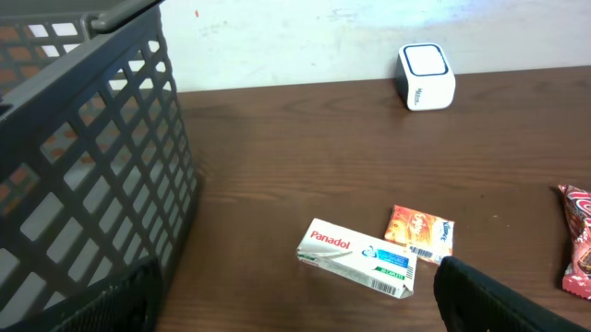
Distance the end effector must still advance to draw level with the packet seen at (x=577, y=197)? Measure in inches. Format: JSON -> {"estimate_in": 9.6}
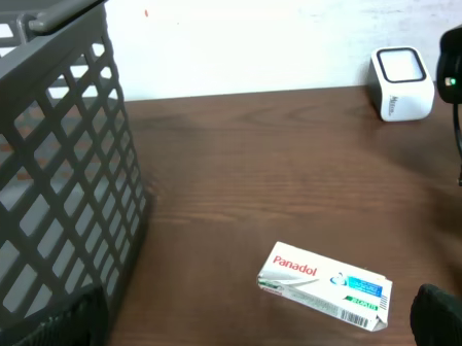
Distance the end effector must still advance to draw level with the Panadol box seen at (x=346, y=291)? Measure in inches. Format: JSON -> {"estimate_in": 7.0}
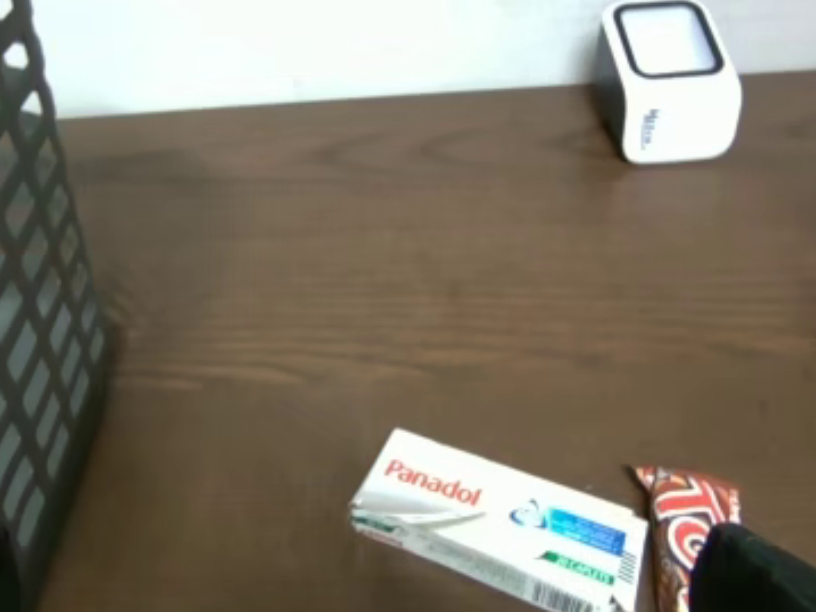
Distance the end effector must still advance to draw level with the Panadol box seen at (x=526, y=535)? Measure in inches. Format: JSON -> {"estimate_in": 7.1}
